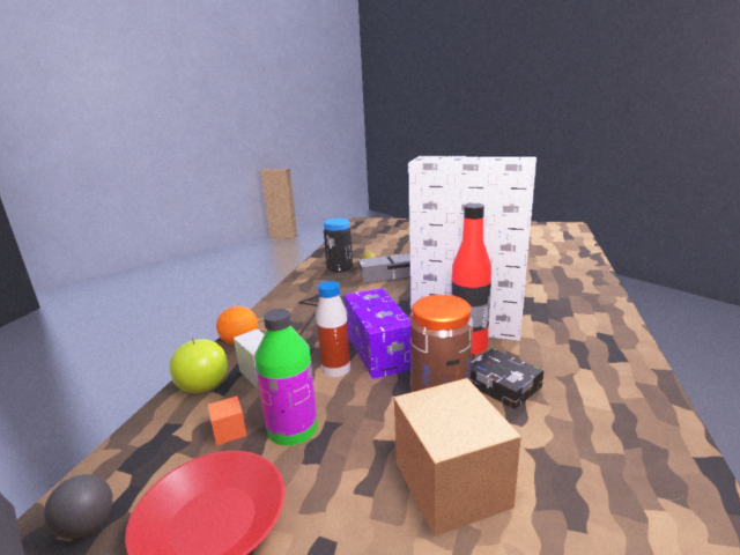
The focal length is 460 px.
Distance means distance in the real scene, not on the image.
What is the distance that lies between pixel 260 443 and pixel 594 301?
2.161 feet

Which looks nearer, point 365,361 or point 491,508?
point 491,508

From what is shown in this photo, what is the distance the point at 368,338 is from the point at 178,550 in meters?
0.330

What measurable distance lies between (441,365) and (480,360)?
146 mm

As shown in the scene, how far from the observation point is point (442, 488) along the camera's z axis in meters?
0.411

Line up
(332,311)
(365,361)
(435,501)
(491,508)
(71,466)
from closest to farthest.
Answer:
(435,501) < (491,508) < (332,311) < (365,361) < (71,466)

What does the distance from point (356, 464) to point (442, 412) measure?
13.3 cm

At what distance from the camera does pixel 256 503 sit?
0.472 meters

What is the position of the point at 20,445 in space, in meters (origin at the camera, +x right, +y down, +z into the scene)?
(-1.338, 0.647, 1.780)

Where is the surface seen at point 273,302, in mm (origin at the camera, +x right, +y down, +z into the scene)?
(-195, 52, 935)

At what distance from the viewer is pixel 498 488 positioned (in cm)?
43.6

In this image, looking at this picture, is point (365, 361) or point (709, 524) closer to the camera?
point (709, 524)

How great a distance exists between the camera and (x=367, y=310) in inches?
27.93

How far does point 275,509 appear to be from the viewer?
44.5 cm

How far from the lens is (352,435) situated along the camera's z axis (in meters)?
0.565

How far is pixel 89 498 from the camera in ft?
1.439

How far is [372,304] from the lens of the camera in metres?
0.727
